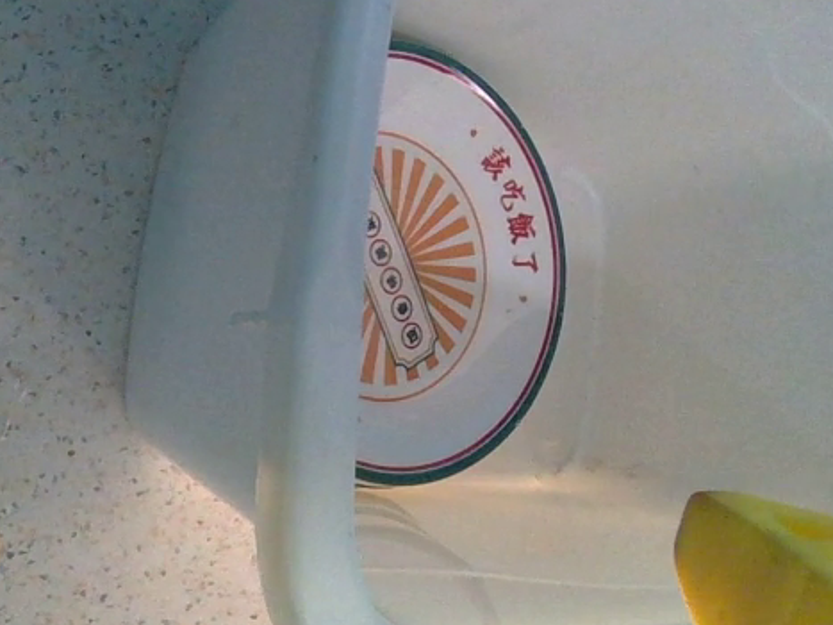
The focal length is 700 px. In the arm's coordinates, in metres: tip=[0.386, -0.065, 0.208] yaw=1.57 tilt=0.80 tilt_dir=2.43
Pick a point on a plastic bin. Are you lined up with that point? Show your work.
Plastic bin: at (684, 36)
Going straight down, the gripper lands at: (263, 501)
Gap right in the picture ~ 0.217 m
Gap up in the picture ~ 0.150 m
Picture right, in the arm's axes = (cos(yaw), sin(yaw)) = (cos(1.57), sin(1.57)) = (0.001, 1.000)
Picture up, in the arm's axes = (-sin(yaw), cos(yaw)) = (-1.000, 0.001)
Move = gap right * picture right + gap up * picture up = 0.217 * (0.001, 1.000) + 0.150 * (-1.000, 0.001) = (-0.150, 0.217) m
New position = tip + move = (0.386, -0.065) + (-0.150, 0.217) = (0.236, 0.152) m
Length of the move = sqrt((-0.150)**2 + 0.217**2) = 0.264 m
Lined up (within 0.02 m)? 0.264 >= 0.02, so no
